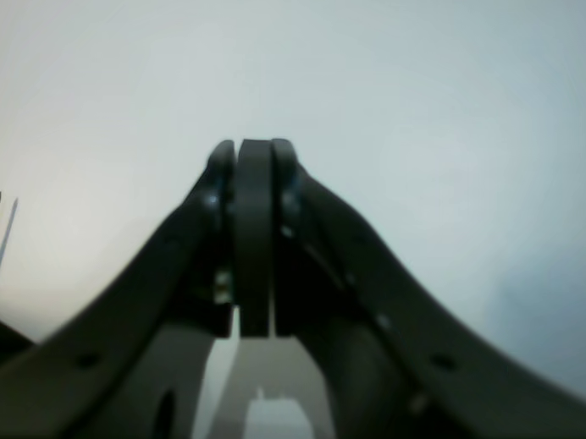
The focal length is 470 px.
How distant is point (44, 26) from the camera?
24.7cm

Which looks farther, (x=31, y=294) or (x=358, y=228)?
(x=31, y=294)

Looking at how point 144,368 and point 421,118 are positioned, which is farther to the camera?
point 421,118

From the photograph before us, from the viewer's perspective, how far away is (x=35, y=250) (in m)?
0.220

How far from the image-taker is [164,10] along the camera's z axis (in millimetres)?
232

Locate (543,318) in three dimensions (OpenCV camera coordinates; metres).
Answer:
(0.091, 0.036, 0.171)

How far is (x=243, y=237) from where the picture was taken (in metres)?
0.092

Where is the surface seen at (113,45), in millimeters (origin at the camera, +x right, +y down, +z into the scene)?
(-93, -90, 235)

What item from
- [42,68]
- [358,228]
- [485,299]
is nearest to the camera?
[358,228]

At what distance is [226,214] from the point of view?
9.4 centimetres

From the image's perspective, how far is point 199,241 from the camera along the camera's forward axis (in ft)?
0.271

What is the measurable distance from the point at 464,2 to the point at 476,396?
19.4cm

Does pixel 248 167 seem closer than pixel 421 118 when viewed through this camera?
Yes

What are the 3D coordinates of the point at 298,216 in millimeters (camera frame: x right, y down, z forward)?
(1, -1, 92)

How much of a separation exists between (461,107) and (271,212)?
0.430 ft

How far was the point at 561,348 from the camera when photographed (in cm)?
16.8

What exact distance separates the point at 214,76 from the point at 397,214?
10.8 cm

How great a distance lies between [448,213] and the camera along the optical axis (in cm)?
18.5

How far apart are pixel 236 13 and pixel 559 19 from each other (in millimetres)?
144

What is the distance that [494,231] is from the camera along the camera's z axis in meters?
0.180

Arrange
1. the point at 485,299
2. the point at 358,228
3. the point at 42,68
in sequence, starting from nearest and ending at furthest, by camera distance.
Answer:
the point at 358,228, the point at 485,299, the point at 42,68

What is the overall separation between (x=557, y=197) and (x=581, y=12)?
0.080 meters

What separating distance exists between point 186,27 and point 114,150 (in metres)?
0.071
